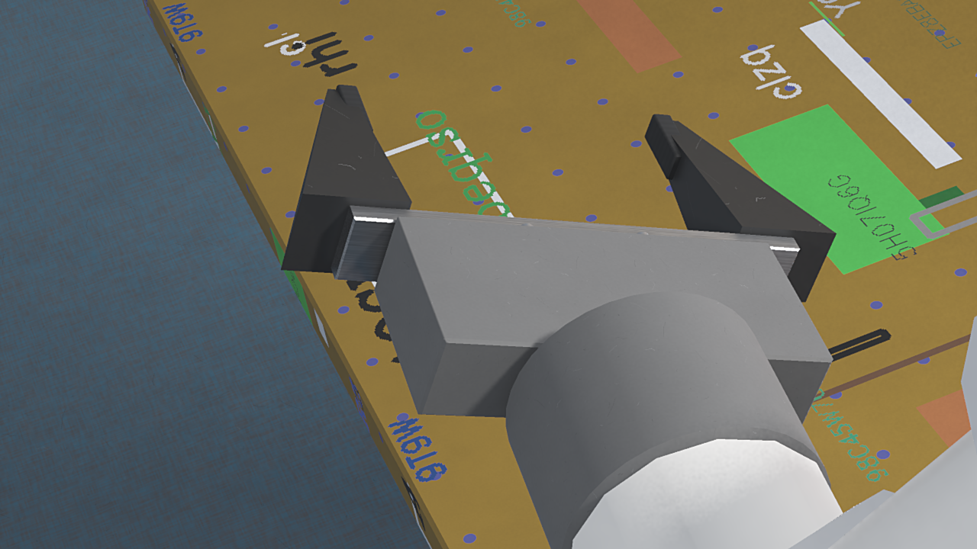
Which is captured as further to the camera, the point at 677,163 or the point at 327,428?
the point at 327,428

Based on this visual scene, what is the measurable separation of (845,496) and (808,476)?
0.432m

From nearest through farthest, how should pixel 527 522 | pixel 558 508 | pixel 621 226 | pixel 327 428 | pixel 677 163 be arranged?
pixel 558 508 → pixel 621 226 → pixel 677 163 → pixel 527 522 → pixel 327 428

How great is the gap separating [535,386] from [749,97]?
63.5 cm

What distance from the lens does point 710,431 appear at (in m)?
0.543

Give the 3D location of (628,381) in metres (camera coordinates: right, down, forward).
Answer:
(0.033, 0.025, 0.558)

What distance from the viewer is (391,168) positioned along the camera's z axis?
2.082 feet

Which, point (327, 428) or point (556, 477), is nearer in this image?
point (556, 477)

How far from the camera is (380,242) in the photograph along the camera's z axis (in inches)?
24.32

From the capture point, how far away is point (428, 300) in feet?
1.928

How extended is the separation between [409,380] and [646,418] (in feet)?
0.246

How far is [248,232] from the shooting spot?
2.575 metres

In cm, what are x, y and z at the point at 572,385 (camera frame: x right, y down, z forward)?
(2.0, 2.7, 56.6)

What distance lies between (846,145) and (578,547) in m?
0.633

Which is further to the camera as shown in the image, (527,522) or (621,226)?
(527,522)

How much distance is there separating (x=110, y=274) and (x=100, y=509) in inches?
14.39

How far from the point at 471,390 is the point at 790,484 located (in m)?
0.092

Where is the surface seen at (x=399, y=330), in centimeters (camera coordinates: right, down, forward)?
(-2.3, 1.4, 60.6)

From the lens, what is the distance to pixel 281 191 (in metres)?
1.193

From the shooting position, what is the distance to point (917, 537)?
0.455 m

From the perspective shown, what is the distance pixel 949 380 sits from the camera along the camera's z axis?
1.011 meters

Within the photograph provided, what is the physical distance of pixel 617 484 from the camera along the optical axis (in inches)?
21.39

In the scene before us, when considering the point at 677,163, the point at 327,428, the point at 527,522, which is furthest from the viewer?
the point at 327,428
